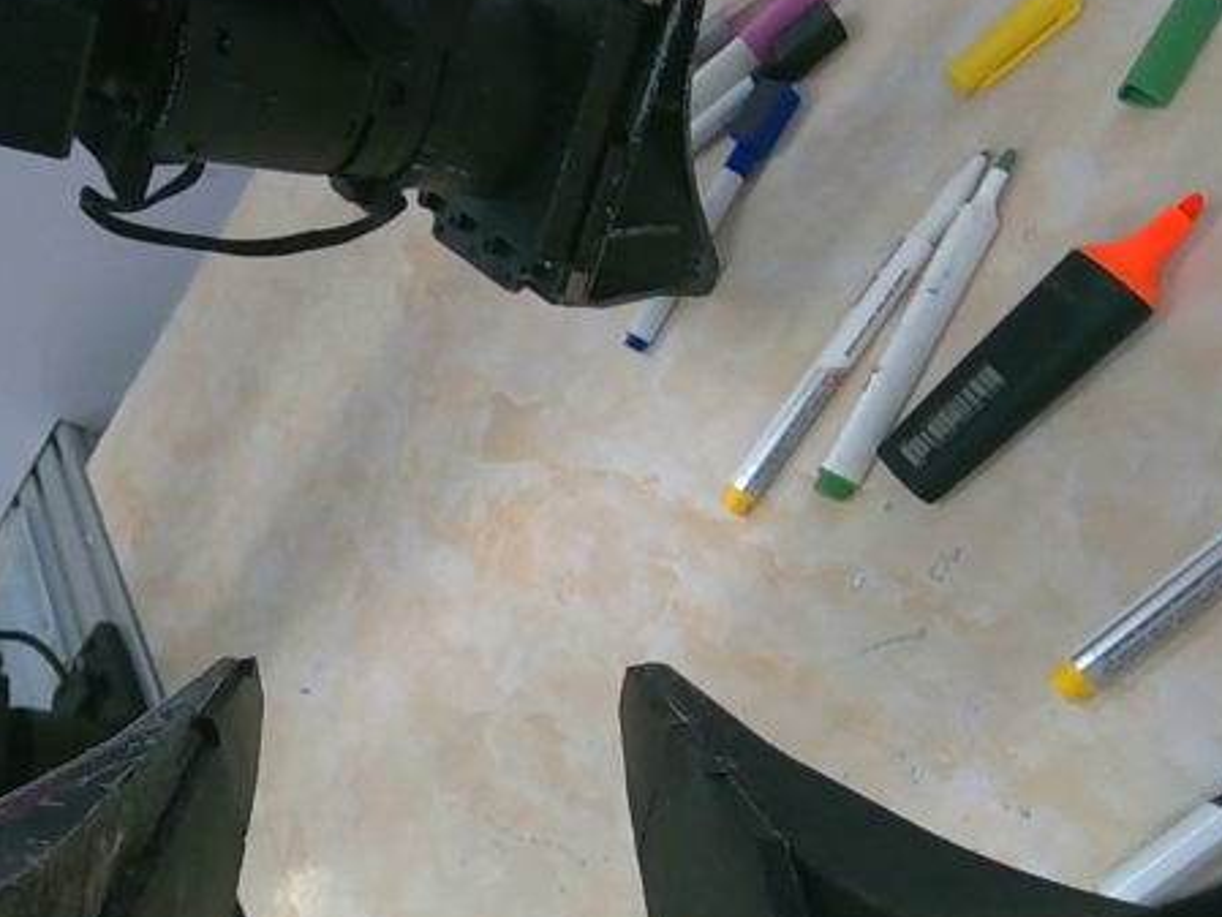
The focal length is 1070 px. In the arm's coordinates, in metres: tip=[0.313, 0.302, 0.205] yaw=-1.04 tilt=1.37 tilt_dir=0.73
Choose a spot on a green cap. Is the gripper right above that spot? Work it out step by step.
Green cap: at (1160, 72)
Spot straight below the gripper: (951, 827)
Gap right in the picture: about 0.095 m
Gap up in the picture: about 0.183 m
Picture right, in the arm's axes = (cos(yaw), sin(yaw)) = (cos(-1.04), sin(-1.04)) = (0.506, -0.862)
Picture up, in the arm's axes = (-sin(yaw), cos(yaw)) = (0.862, 0.506)
Move = gap right * picture right + gap up * picture up = 0.095 * (0.506, -0.862) + 0.183 * (0.862, 0.506) = (0.206, 0.011) m
Goal = tip + move = (0.313, 0.302) + (0.206, 0.011) = (0.519, 0.313) m
Distance to move = sqrt(0.206^2 + 0.011^2) = 0.206 m
Lined up (within 0.02 m)? 0.206 >= 0.02, so no
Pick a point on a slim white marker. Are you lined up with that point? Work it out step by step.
Slim white marker: at (894, 278)
Spot straight below the gripper: (951, 827)
Gap right in the picture: about 0.016 m (measured in the arm's xy plane; from this camera angle, the point appears left of the landing spot)
Gap up in the picture: about 0.158 m
Picture right, in the arm's axes = (cos(yaw), sin(yaw)) = (cos(-1.04), sin(-1.04)) = (0.506, -0.862)
Picture up, in the arm's axes = (-sin(yaw), cos(yaw)) = (0.862, 0.506)
Move = gap right * picture right + gap up * picture up = 0.016 * (0.506, -0.862) + 0.158 * (0.862, 0.506) = (0.144, 0.066) m
Goal = tip + move = (0.313, 0.302) + (0.144, 0.066) = (0.457, 0.368) m
Distance to move = sqrt(0.144^2 + 0.066^2) = 0.158 m
Lined up (within 0.02 m)? 0.158 >= 0.02, so no
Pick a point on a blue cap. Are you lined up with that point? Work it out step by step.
Blue cap: at (766, 115)
Spot straight below the gripper: (951, 827)
Gap right in the picture: about -0.013 m
Gap up in the picture: about 0.238 m
Picture right, in the arm's axes = (cos(yaw), sin(yaw)) = (cos(-1.04), sin(-1.04)) = (0.506, -0.862)
Picture up, in the arm's axes = (-sin(yaw), cos(yaw)) = (0.862, 0.506)
Move = gap right * picture right + gap up * picture up = -0.013 * (0.506, -0.862) + 0.238 * (0.862, 0.506) = (0.199, 0.132) m
Goal = tip + move = (0.313, 0.302) + (0.199, 0.132) = (0.512, 0.434) m
Distance to move = sqrt(0.199^2 + 0.132^2) = 0.239 m
Lined up (within 0.02 m)? 0.239 >= 0.02, so no
